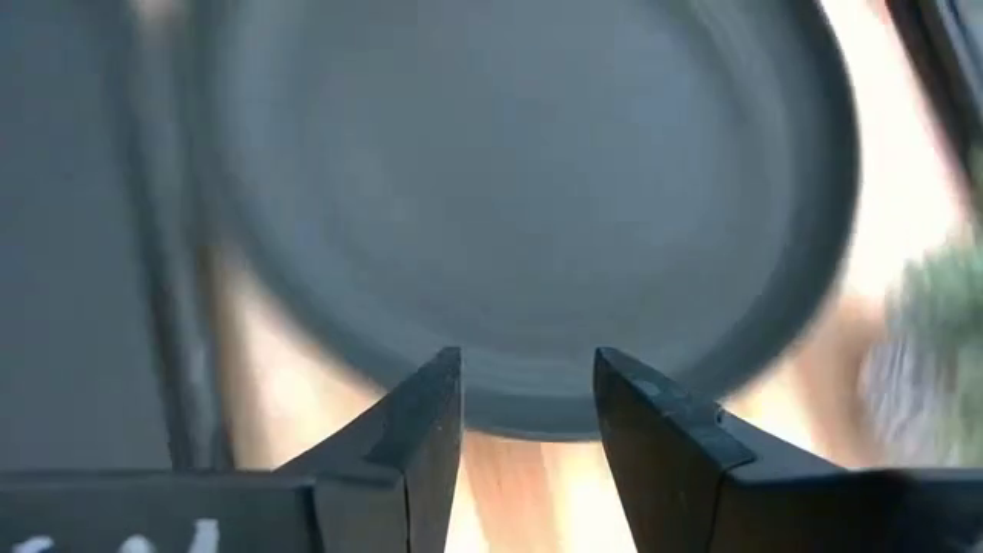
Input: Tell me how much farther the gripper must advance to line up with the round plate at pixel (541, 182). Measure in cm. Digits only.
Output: 10.8
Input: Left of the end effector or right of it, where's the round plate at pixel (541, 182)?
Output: right
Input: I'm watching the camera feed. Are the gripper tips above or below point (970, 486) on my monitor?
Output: above
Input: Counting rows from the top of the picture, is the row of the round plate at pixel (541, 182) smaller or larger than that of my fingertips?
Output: smaller
